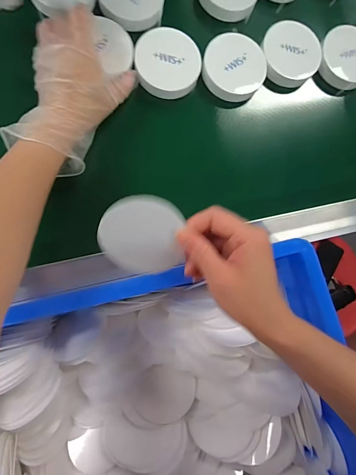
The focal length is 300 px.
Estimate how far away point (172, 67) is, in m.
0.343
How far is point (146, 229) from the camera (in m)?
0.245
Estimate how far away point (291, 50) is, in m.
0.367
